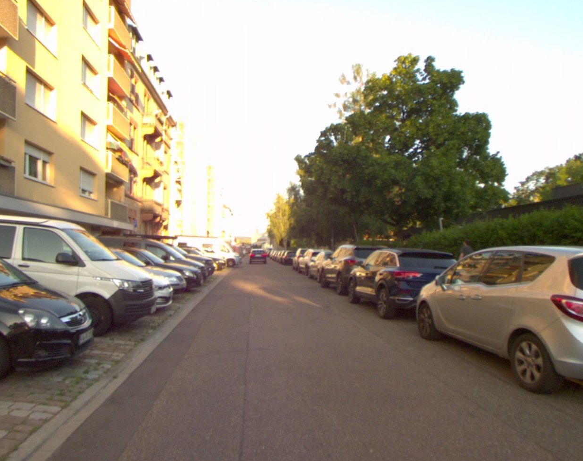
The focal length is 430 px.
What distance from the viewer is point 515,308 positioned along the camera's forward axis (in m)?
5.18

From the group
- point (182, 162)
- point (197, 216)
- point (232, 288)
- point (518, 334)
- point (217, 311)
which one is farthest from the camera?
point (197, 216)

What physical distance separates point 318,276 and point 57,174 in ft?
40.6

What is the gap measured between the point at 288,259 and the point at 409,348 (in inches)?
1344

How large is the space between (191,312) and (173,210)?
34.7 m

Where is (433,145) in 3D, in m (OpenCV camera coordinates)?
(7.54, -4.61, 25.52)

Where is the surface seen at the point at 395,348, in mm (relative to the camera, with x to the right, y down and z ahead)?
(1658, 1963, 7361)

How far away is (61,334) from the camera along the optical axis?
4755 mm

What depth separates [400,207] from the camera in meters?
25.2

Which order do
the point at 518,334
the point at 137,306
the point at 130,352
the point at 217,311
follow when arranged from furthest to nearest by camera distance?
the point at 217,311, the point at 137,306, the point at 130,352, the point at 518,334

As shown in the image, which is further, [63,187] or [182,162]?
[182,162]

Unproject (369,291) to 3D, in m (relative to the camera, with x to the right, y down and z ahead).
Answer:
(1.74, 1.45, 10.49)

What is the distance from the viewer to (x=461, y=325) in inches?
242

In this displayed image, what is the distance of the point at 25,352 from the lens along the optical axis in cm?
429

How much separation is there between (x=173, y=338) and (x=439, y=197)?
17.8 meters

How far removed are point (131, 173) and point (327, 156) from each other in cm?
1387

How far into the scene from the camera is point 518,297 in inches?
207

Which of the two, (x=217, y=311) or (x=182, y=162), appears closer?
(x=217, y=311)

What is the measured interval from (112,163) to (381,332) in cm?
2011

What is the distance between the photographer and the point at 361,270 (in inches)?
449

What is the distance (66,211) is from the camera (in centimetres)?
1692

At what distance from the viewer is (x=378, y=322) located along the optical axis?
9.82 m

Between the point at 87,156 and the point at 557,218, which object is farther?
the point at 87,156
